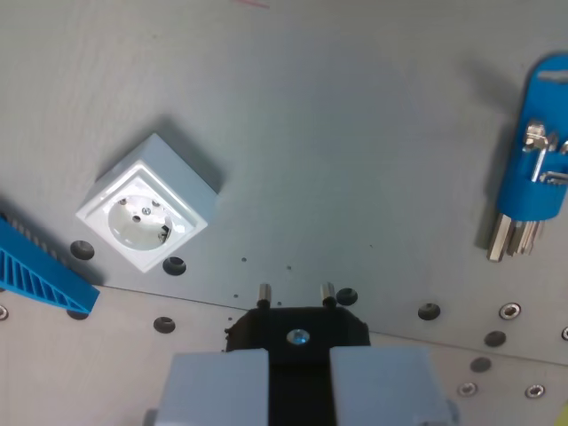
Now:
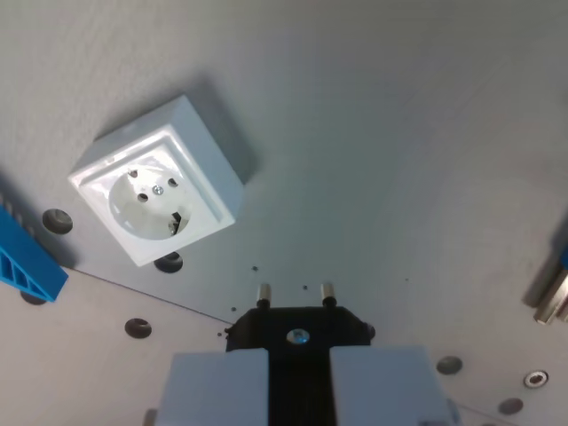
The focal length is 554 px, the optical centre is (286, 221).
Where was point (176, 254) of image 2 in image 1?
[178, 259]
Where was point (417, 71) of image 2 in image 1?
[330, 77]
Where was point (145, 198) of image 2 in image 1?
[138, 218]
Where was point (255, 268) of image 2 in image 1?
[244, 259]
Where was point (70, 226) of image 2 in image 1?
[93, 252]
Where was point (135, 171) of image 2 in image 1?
[123, 200]
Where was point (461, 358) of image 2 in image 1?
[438, 304]
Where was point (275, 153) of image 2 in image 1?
[236, 164]
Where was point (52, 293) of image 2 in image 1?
[88, 307]
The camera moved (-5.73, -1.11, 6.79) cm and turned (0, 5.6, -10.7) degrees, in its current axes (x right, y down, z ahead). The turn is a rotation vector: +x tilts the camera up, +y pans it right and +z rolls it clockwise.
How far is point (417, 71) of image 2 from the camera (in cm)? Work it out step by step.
Same point in image 1: (330, 77)
Lens distortion: small
Without the rotation = (330, 77) rotated by (0, -5.6, 10.7) degrees = (302, 83)
Disparity in x = 302 - 417 = -115 px
Pixels from centre = 302 - 286 = 16 px
Depth = (focal length * move right - pixels from centre * move ahead) / disparity = (554 * (-5.73) - 16 * 6.79) / (-115) = (-3174.42 - 108.64) / (-115) = -3283.06 / (-115) = 28.5 cm
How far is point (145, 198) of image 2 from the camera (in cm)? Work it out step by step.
Same point in image 1: (138, 218)
Lens distortion: small
Without the rotation = (138, 218) rotated by (0, -5.6, 10.7) degrees = (82, 184)
Disparity in x = 82 - 145 = -63 px
Pixels from centre = 82 - 286 = -204 px
Depth = (focal length * move right - pixels from centre * move ahead) / disparity = (554 * (-5.73) - (-204) * 6.79) / (-63) = (-3174.42 - (-1385.16)) / (-63) = -1789.26 / (-63) = 28.4 cm
